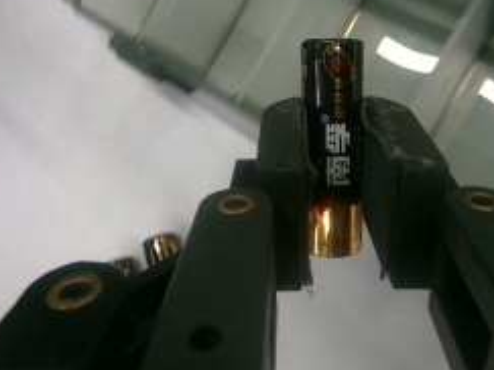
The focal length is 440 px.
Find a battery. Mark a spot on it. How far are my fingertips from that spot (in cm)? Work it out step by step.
Where the fingertips would meet: at (335, 171), depth ~ 11.2 cm
Battery: at (332, 57), depth ~ 8.9 cm
Forward = object depth - fingertip depth = 8.9 - 11.2 = -2.3 cm
Right of the fingertips ~ -0.2 cm
Down from the fingertips ~ -2.4 cm
Straight-line distance = sqrt(forward**2 + right**2 + down**2) = sqrt((-2.3)**2 + (-0.2)**2 + (-2.4)**2) = 3.3 cm
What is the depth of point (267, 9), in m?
0.187
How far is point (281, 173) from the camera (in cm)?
7.4
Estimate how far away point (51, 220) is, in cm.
21.4
